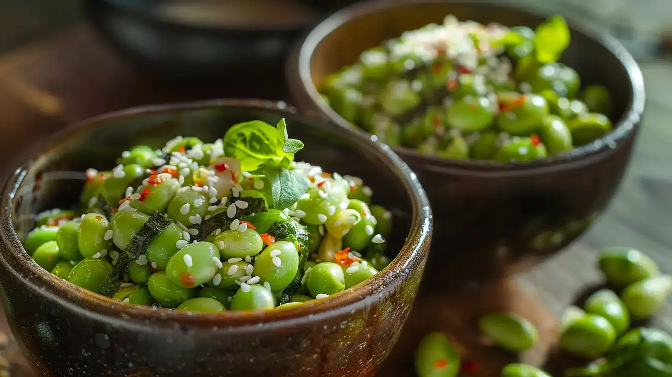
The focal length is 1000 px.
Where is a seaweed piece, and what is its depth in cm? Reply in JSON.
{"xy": [134, 251], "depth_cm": 24.7}
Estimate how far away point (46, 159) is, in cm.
27.4
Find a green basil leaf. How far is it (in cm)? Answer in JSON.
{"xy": [551, 39], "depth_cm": 35.7}
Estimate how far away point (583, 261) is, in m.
0.351
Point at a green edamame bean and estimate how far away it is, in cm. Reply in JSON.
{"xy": [588, 336], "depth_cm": 30.2}
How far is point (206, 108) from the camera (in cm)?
29.9
